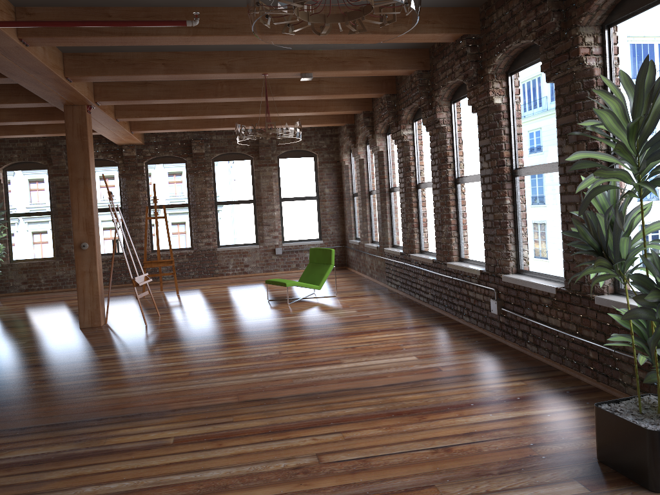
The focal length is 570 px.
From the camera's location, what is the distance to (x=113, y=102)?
26.3ft

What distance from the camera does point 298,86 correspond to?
8.38 metres

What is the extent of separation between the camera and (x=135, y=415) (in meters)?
4.29

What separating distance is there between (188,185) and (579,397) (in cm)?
1040

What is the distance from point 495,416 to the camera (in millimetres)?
3851

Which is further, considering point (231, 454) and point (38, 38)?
point (38, 38)

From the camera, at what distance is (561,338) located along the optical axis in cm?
476

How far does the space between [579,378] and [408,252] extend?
14.4 ft

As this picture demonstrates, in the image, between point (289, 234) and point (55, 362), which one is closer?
point (55, 362)

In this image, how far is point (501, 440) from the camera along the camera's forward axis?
346cm

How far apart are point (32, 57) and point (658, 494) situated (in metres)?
5.97

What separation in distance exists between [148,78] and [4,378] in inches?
141

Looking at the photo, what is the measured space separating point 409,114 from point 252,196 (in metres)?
5.76

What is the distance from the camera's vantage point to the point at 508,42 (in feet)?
17.1

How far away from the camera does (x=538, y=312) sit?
16.7 feet

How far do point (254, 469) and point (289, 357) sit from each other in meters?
2.43

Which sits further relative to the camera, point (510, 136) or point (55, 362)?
point (55, 362)

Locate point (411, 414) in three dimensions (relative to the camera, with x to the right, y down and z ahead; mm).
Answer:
(568, 1344, 3975)

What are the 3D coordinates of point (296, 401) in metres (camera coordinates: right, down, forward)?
(-0.26, 1.38, 4.39)

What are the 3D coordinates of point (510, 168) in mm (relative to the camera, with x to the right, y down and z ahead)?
(1809, -526, 5713)

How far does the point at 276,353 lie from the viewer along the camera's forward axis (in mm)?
5881

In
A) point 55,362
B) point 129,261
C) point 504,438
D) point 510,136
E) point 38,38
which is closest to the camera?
point 504,438

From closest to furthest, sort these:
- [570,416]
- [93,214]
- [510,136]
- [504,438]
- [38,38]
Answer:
[504,438] → [570,416] → [38,38] → [510,136] → [93,214]
